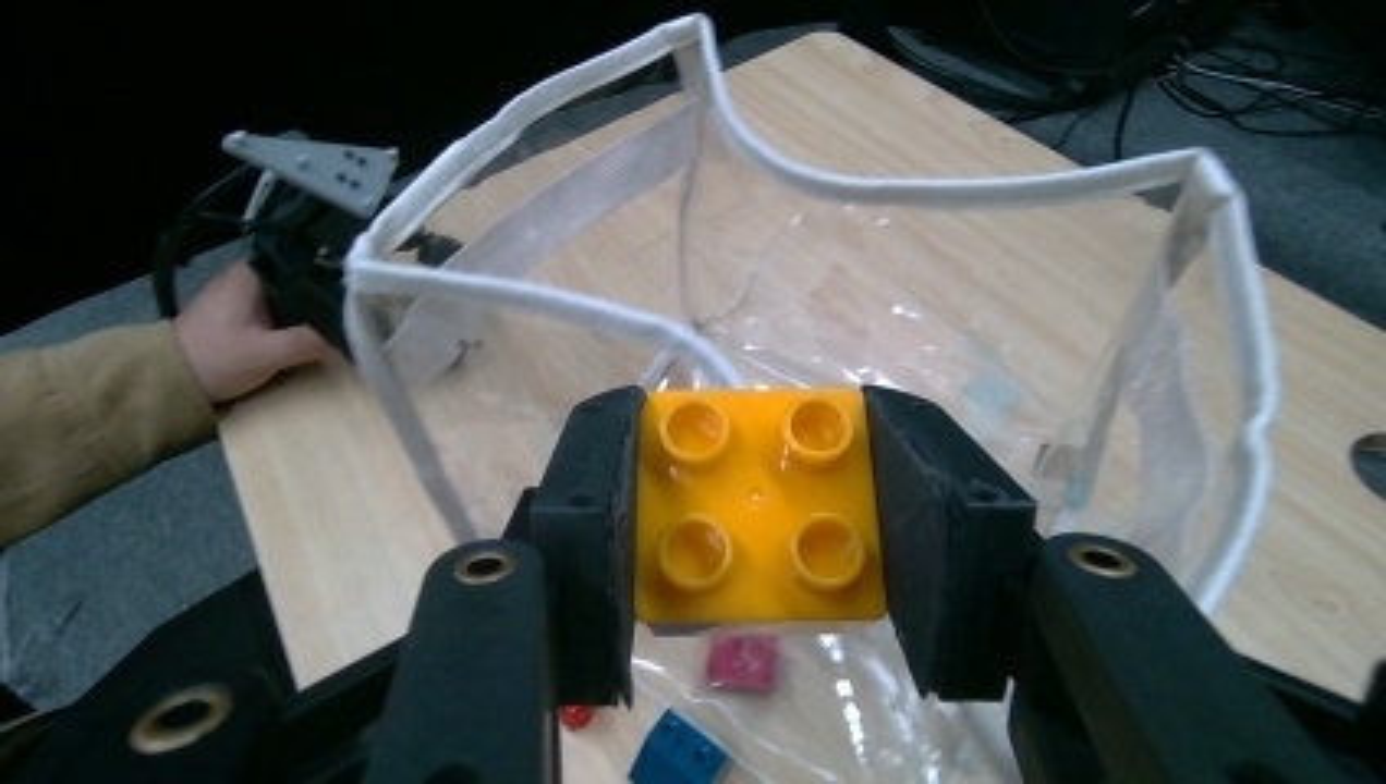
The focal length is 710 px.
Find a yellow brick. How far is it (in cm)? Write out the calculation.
Location: (756, 534)
Endpoints: (760, 390), (760, 619)
Size in the image = 619 − 390 = 229 px
True size ≈ 3.4 cm
Distance from the camera = focal length × true size / size in the image = 710 × 3.4 / 229 = 10.5 cm
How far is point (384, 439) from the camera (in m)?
0.426
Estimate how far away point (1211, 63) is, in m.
1.655
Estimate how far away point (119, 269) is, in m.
1.298
